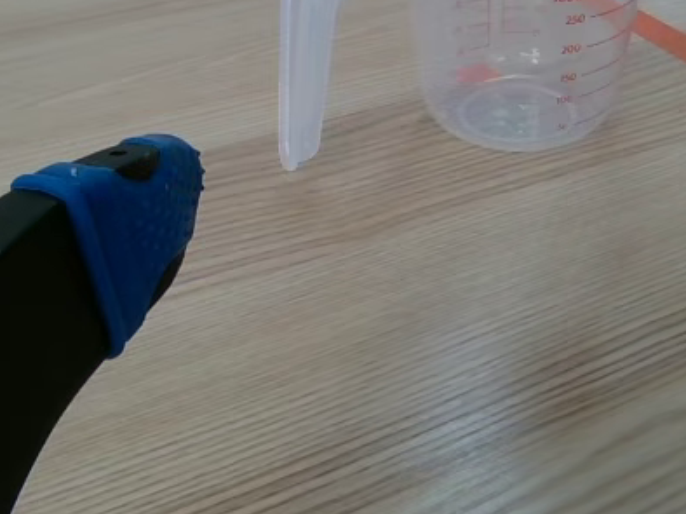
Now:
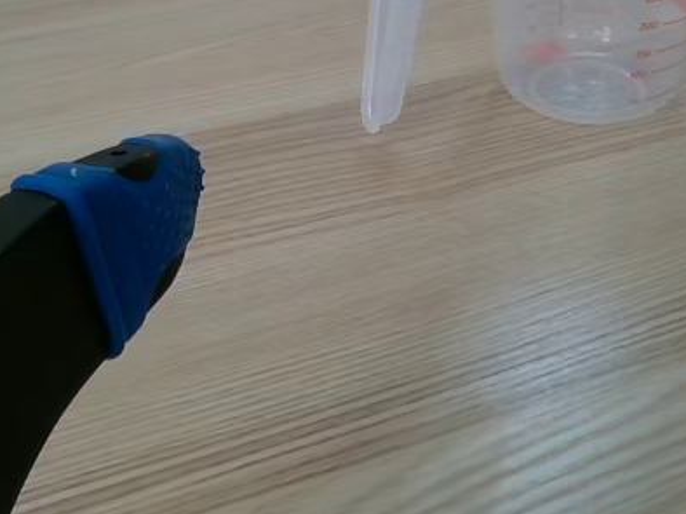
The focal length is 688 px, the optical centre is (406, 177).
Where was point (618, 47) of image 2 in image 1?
[543, 72]
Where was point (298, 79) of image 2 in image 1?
[217, 113]
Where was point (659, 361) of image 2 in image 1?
[591, 412]
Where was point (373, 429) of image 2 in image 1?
[279, 510]
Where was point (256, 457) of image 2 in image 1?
out of view
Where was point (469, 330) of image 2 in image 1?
[388, 386]
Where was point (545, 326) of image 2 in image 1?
[470, 378]
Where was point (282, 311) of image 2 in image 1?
[186, 374]
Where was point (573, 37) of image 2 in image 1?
[495, 62]
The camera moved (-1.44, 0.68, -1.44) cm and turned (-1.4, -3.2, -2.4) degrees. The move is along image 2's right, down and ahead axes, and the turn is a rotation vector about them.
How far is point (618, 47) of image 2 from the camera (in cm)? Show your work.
Same point in image 1: (543, 72)
Lens distortion: small
Corrected for the turn = (543, 72) rotated by (1.4, 3.2, 2.4) degrees = (589, 60)
Parallax in x = 589 - 618 = -29 px
Pixels from centre = 589 - 406 = 183 px
Depth = (focal length * move right - pixels from centre * move ahead) / parallax = (688 * (-1.44) - 183 * (-1.44)) / (-29) = (-990.72 - (-263.52)) / (-29) = -727.2 / (-29) = 25.1 cm
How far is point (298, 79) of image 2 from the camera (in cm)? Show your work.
Same point in image 1: (217, 113)
Lens distortion: small
Corrected for the turn = (217, 113) rotated by (1.4, 3.2, 2.4) degrees = (260, 90)
Parallax in x = 260 - 298 = -38 px
Pixels from centre = 260 - 406 = -146 px
Depth = (focal length * move right - pixels from centre * move ahead) / parallax = (688 * (-1.44) - (-146) * (-1.44)) / (-38) = (-990.72 - 210.24) / (-38) = -1200.96 / (-38) = 31.6 cm
